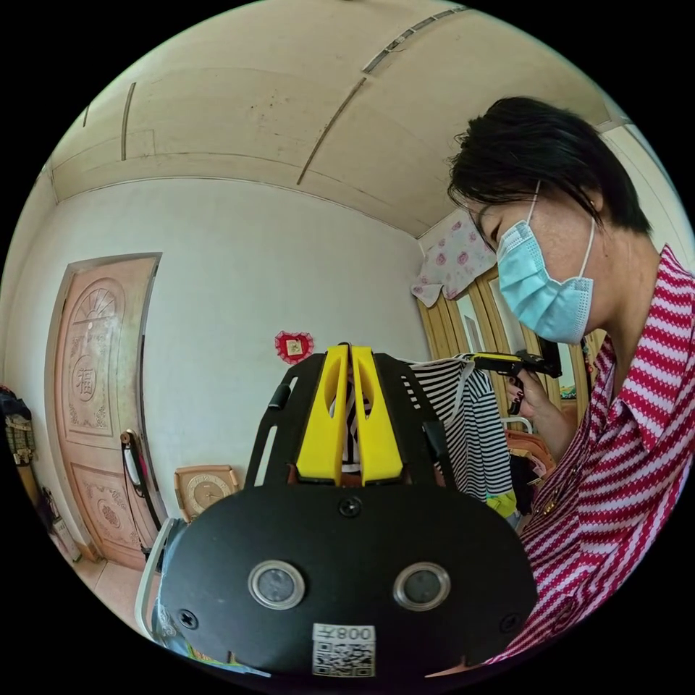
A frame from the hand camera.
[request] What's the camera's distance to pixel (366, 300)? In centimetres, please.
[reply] 260 cm.
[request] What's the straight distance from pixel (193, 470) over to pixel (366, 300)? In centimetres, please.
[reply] 264 cm.
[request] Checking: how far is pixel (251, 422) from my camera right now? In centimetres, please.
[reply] 163 cm.
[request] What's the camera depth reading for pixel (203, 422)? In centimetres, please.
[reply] 140 cm.
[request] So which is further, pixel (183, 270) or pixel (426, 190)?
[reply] Pixel (426, 190).
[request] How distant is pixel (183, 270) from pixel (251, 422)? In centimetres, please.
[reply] 162 cm.
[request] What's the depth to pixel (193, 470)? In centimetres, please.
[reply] 120 cm.
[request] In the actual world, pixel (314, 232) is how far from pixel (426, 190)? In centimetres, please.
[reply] 186 cm.
